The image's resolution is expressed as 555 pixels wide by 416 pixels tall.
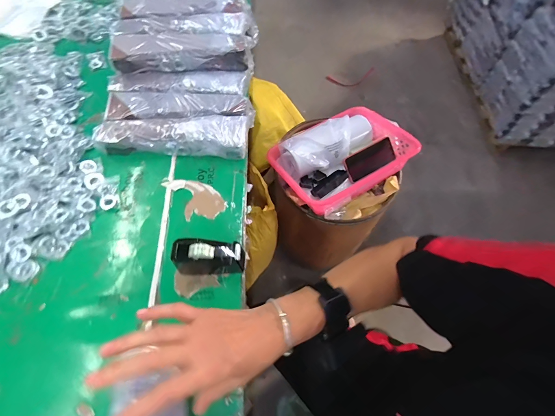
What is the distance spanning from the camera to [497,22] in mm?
1206

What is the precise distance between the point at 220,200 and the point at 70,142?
349 millimetres

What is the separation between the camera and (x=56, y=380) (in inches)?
16.89

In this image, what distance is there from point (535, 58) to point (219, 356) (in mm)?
1448

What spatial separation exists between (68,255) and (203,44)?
0.516 m

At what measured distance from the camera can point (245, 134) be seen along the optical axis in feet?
1.922

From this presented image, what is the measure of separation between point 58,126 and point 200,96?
1.034 feet

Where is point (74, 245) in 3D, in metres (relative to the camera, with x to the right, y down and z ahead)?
(-0.372, 0.070, 0.519)

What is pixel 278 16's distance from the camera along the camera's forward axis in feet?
6.130

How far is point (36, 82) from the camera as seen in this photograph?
648mm

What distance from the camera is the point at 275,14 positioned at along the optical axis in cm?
186.8

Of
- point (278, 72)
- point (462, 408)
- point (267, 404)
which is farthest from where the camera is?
point (278, 72)

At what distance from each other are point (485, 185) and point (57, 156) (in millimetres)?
1591

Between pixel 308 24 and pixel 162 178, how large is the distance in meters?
1.715

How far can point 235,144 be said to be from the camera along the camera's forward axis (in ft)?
1.890

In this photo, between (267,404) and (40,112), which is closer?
(40,112)

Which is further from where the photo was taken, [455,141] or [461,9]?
[461,9]

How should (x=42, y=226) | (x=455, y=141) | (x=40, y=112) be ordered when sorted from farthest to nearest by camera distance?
1. (x=455, y=141)
2. (x=40, y=112)
3. (x=42, y=226)

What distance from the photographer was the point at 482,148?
1.215 meters

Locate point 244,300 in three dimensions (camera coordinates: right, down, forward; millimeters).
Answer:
(-57, 159, 487)

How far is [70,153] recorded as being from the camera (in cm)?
59.0

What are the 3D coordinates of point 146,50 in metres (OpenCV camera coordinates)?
(-0.287, -0.346, 0.623)

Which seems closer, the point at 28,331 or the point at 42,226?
the point at 28,331
